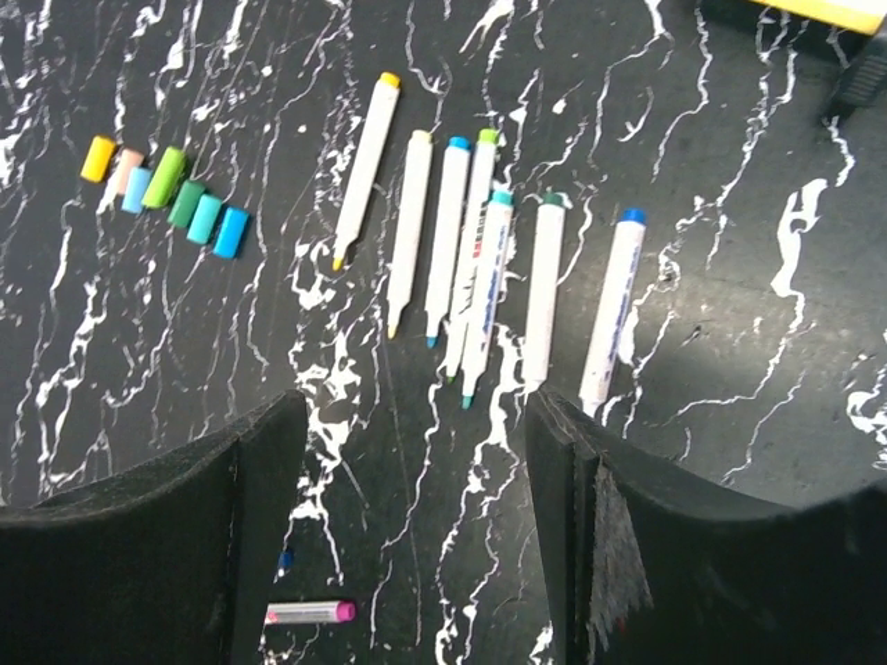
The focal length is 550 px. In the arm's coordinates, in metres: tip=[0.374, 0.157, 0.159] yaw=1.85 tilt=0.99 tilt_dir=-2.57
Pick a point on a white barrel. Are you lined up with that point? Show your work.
White barrel: at (417, 166)
Where the gripper would land if lowered straight down: (532, 383)
Error right in the picture ≈ -0.058 m
Error up in the picture ≈ 0.116 m
Picture right, in the arm's axes = (cos(yaw), sin(yaw)) = (cos(1.85), sin(1.85)) = (-0.276, 0.961)
Picture up, in the arm's axes = (-sin(yaw), cos(yaw)) = (-0.961, -0.276)
Move = error right × picture right + error up × picture up = -0.058 × (-0.276, 0.961) + 0.116 × (-0.961, -0.276) = (-0.095, -0.088) m
Target = tip + move = (0.374, 0.157) + (-0.095, -0.088) = (0.279, 0.069) m
Distance to move = √((-0.095)² + (-0.088)²) = 0.129 m
Lined up (within 0.02 m)? 0.129 ≥ 0.02, so no
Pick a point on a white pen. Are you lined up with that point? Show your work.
White pen: at (385, 90)
Where the gripper would land if lowered straight down: (532, 383)
Error right in the picture ≈ -0.076 m
Error up in the picture ≈ 0.160 m
Picture right, in the arm's axes = (cos(yaw), sin(yaw)) = (cos(1.85), sin(1.85)) = (-0.276, 0.961)
Picture up, in the arm's axes = (-sin(yaw), cos(yaw)) = (-0.961, -0.276)
Move = error right × picture right + error up × picture up = -0.076 × (-0.276, 0.961) + 0.160 × (-0.961, -0.276) = (-0.133, -0.117) m
Target = tip + move = (0.374, 0.157) + (-0.133, -0.117) = (0.241, 0.040) m
Distance to move = √((-0.133)² + (-0.117)²) = 0.177 m
Lined up (within 0.02 m)? 0.177 ≥ 0.02, so no
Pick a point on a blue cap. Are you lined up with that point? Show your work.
Blue cap: at (632, 215)
Where the gripper would land if lowered straight down: (532, 383)
Error right in the picture ≈ 0.051 m
Error up in the picture ≈ 0.079 m
Picture right, in the arm's axes = (cos(yaw), sin(yaw)) = (cos(1.85), sin(1.85)) = (-0.276, 0.961)
Picture up, in the arm's axes = (-sin(yaw), cos(yaw)) = (-0.961, -0.276)
Move = error right × picture right + error up × picture up = 0.051 × (-0.276, 0.961) + 0.079 × (-0.961, -0.276) = (-0.090, 0.027) m
Target = tip + move = (0.374, 0.157) + (-0.090, 0.027) = (0.284, 0.184) m
Distance to move = √((-0.090)² + 0.027²) = 0.094 m
Lined up (within 0.02 m)? 0.094 ≥ 0.02, so no
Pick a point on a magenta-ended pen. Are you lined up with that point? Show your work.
Magenta-ended pen: at (330, 610)
Where the gripper would land if lowered straight down: (532, 383)
Error right in the picture ≈ -0.117 m
Error up in the picture ≈ -0.132 m
Picture right, in the arm's axes = (cos(yaw), sin(yaw)) = (cos(1.85), sin(1.85)) = (-0.276, 0.961)
Picture up, in the arm's axes = (-sin(yaw), cos(yaw)) = (-0.961, -0.276)
Move = error right × picture right + error up × picture up = -0.117 × (-0.276, 0.961) + (-0.132) × (-0.961, -0.276) = (0.159, -0.076) m
Target = tip + move = (0.374, 0.157) + (0.159, -0.076) = (0.533, 0.081) m
Distance to move = √(0.159² + (-0.076)²) = 0.176 m
Lined up (within 0.02 m)? 0.176 ≥ 0.02, so no
